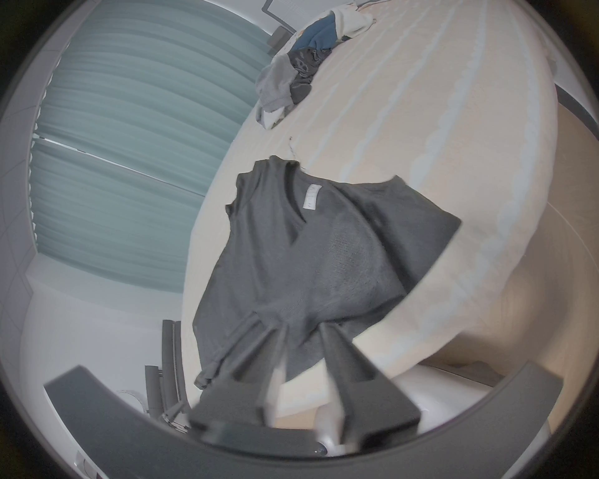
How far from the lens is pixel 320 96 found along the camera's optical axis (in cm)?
26.3

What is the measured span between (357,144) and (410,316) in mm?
180

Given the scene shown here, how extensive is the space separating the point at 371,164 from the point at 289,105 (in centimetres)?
32.9

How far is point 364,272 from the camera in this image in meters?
0.104

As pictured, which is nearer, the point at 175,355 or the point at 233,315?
the point at 233,315

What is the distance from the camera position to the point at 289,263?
0.528ft

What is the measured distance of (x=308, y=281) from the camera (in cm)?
13.4

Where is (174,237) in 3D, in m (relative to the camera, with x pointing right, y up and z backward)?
(-1.459, 0.028, -1.613)

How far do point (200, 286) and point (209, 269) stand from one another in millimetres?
125

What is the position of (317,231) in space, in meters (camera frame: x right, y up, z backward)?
(0.018, 0.008, -0.153)

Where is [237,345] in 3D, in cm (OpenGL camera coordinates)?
(-9.8, -16.8, -22.0)

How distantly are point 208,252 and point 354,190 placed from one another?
561 mm

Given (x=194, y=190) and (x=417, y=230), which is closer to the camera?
(x=417, y=230)

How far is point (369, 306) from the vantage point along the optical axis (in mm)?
100

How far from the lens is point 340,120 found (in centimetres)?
19.8

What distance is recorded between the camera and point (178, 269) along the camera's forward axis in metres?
1.909

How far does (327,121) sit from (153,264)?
248.3 cm

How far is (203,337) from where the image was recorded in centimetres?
37.6

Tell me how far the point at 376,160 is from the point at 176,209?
1.908 m

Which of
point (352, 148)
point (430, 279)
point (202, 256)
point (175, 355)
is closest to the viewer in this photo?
point (430, 279)

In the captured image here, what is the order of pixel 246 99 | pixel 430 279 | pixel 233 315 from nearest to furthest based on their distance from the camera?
pixel 430 279 < pixel 233 315 < pixel 246 99

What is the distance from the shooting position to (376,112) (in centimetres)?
15.3

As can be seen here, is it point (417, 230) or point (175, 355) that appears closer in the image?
point (417, 230)
